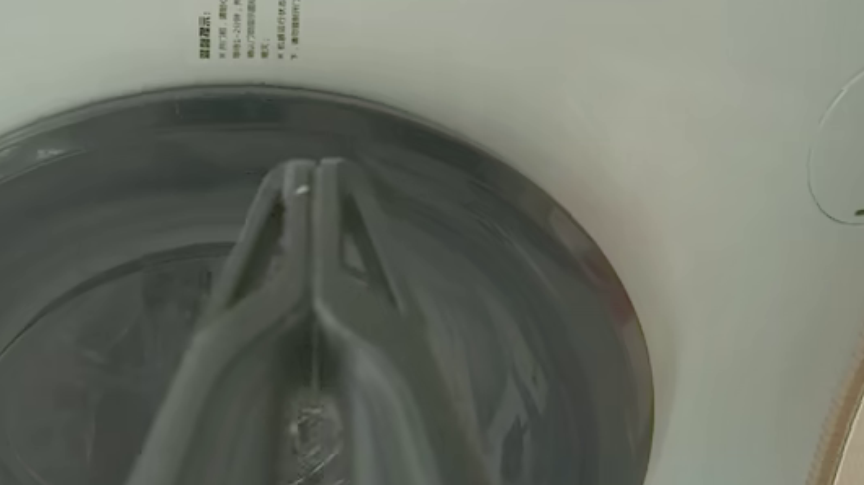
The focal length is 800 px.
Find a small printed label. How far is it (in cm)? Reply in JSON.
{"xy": [253, 26], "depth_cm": 39.3}
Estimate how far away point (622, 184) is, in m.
0.46
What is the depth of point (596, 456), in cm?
49.8
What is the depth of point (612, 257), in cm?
47.0
